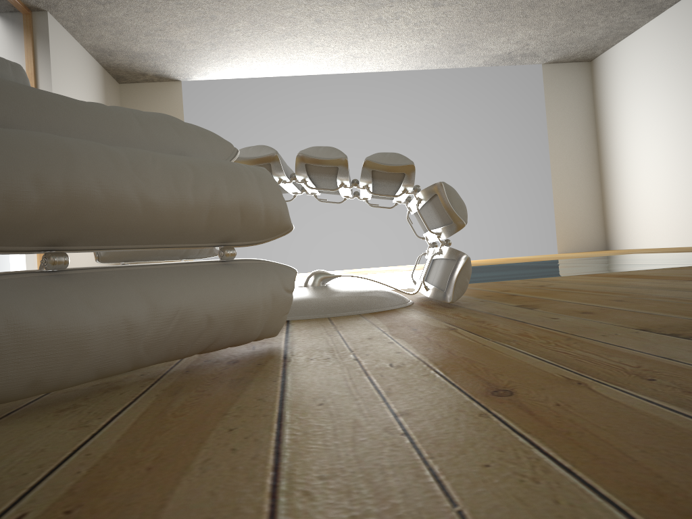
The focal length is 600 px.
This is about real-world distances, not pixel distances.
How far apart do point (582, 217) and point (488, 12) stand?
3.11m

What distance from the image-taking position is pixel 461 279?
4.61 ft

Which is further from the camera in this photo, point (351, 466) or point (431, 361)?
point (431, 361)

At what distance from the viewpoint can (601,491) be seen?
32 cm

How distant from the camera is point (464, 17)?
5.97 meters

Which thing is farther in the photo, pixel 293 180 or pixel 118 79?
pixel 118 79

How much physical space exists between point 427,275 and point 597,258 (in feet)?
10.6

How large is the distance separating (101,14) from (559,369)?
565 cm

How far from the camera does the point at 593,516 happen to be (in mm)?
293

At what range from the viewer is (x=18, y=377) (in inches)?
23.1

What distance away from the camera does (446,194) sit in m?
1.40

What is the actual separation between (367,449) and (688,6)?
6.81 m

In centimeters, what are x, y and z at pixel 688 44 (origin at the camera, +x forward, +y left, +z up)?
(588, -336, 194)

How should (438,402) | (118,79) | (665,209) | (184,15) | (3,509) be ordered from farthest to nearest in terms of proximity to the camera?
1. (118,79)
2. (665,209)
3. (184,15)
4. (438,402)
5. (3,509)

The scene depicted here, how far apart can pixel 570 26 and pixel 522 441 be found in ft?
22.7

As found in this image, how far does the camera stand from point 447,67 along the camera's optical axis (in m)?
7.54

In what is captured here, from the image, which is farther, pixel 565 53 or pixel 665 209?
pixel 565 53

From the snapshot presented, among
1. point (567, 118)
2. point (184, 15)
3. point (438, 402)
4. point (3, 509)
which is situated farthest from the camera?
point (567, 118)

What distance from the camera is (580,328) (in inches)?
36.5

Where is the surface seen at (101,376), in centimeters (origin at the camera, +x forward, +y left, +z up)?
(68, 28, -15)

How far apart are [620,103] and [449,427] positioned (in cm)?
763

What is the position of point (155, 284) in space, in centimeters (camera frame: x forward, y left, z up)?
(75, 24, -5)

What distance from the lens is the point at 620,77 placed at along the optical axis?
7.11m
